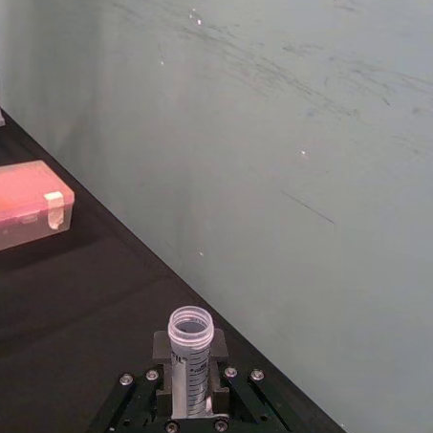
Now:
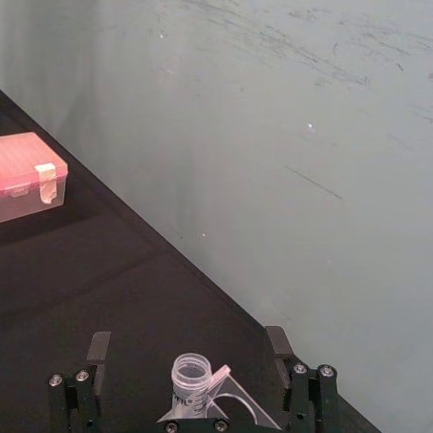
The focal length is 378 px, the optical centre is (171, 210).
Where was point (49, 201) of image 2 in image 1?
[56, 226]
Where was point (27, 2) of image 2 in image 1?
[32, 25]
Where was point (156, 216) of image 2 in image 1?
[154, 234]
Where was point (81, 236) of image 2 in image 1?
[86, 260]
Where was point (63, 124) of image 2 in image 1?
[65, 143]
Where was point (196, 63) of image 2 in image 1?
[195, 90]
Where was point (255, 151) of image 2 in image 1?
[251, 175]
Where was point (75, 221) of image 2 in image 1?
[81, 245]
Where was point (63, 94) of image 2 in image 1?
[66, 113]
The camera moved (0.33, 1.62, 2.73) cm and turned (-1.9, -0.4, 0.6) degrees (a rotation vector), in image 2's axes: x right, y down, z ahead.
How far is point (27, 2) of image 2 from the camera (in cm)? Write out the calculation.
Same point in image 1: (32, 25)
Lens distortion: small
With the camera's turn undone = (32, 25) rotated by (1.9, 0.4, -0.6) degrees = (31, 11)
Parallax in y = 11 - 2 = 9 px, too small to triangulate
Estimated depth ≈ 114.8 cm
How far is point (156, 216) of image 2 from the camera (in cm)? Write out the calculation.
Same point in image 1: (154, 234)
Lens distortion: small
With the camera's turn undone = (154, 234) rotated by (1.9, 0.4, -0.6) degrees = (157, 222)
Parallax in y = 222 - 216 = 6 px, too small to triangulate
Estimated depth ≈ 101.2 cm
